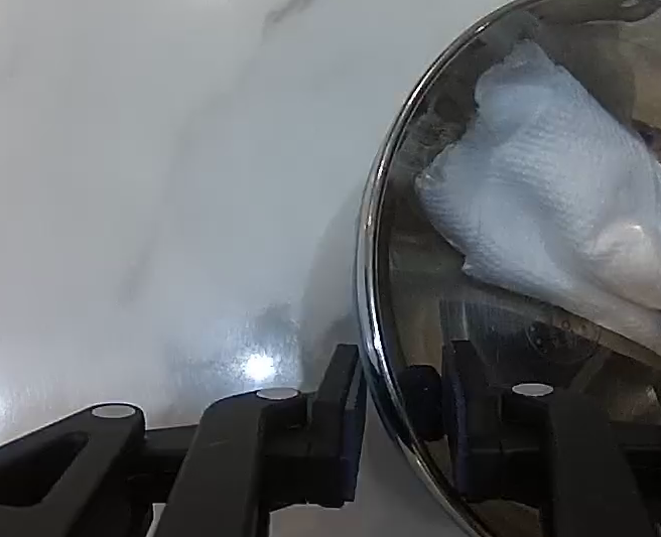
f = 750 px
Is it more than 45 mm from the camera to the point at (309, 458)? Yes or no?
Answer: yes
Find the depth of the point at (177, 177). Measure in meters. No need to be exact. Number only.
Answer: 0.19
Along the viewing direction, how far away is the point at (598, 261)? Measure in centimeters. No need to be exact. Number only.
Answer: 16
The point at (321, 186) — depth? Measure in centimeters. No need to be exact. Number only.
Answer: 19
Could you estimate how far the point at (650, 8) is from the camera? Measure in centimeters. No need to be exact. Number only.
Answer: 16
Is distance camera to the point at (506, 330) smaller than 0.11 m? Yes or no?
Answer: no
